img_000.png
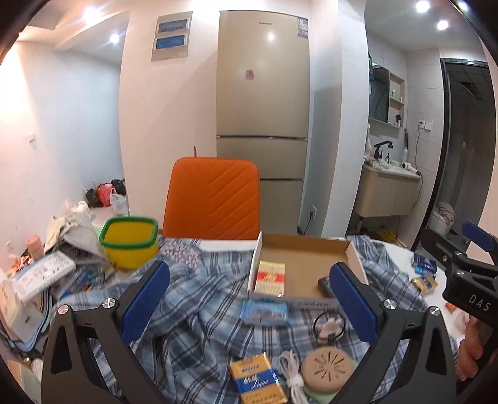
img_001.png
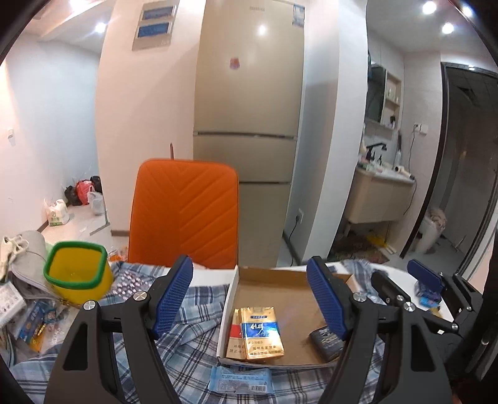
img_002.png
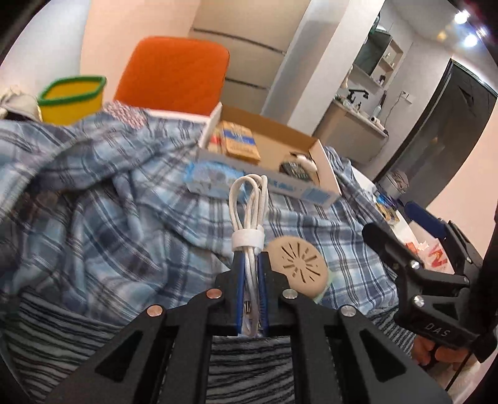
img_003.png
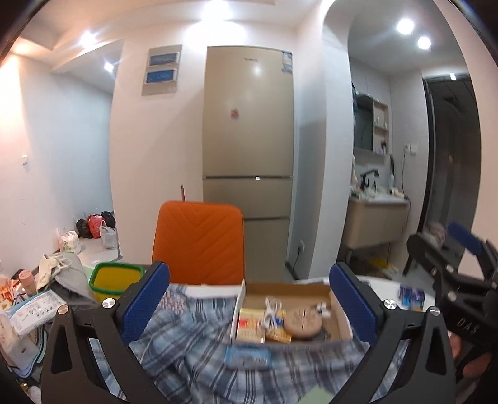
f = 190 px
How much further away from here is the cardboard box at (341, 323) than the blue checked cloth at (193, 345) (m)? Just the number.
0.045
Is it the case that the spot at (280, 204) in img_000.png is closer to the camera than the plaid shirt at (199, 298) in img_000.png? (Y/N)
N
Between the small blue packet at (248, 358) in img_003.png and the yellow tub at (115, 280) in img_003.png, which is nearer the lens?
small blue packet
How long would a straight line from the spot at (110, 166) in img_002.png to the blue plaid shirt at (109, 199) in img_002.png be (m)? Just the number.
0.037
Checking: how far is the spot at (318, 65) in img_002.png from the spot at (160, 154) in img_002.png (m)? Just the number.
1.153
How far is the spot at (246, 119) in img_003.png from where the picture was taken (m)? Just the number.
0.956
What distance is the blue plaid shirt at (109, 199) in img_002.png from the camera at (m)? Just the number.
0.173
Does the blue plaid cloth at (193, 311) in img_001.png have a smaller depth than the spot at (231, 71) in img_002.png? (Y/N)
Y
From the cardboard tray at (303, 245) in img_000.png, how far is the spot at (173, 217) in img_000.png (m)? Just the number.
0.505
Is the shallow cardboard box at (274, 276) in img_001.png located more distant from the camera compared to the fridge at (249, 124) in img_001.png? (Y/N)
N
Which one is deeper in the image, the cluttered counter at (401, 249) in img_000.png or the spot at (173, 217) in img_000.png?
spot at (173, 217) in img_000.png
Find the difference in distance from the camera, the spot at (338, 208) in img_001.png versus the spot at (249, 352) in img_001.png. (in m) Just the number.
1.030
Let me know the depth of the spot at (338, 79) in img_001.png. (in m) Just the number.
0.834
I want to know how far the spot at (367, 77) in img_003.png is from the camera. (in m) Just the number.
1.414
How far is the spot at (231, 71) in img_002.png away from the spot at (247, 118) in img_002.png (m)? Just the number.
0.667
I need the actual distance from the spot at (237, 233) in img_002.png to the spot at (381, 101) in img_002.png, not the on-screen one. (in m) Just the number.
2.342
